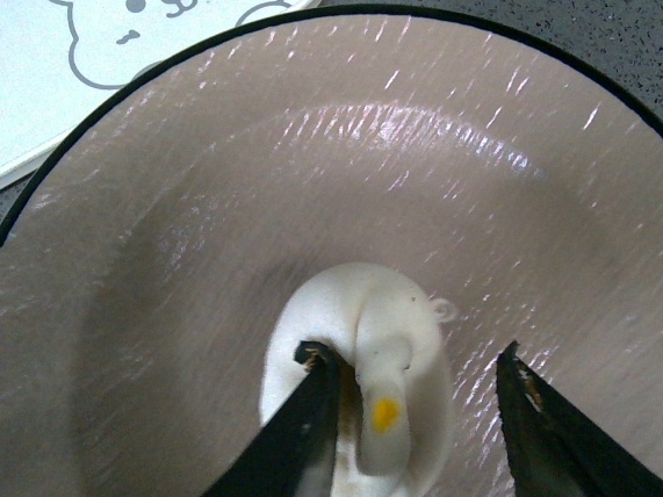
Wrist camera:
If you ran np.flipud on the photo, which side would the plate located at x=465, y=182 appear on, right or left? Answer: right
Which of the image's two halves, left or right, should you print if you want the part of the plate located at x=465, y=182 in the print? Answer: right
